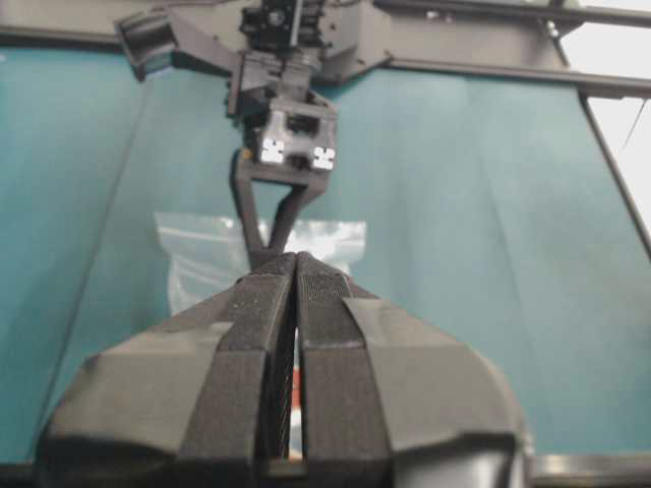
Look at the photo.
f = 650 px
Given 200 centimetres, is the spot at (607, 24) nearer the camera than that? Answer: Yes.
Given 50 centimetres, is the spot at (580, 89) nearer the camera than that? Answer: No.
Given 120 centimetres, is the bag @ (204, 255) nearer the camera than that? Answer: Yes.
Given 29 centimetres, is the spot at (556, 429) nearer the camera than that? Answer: No.
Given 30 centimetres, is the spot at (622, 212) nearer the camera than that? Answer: No.
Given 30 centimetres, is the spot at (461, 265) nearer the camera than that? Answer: No.
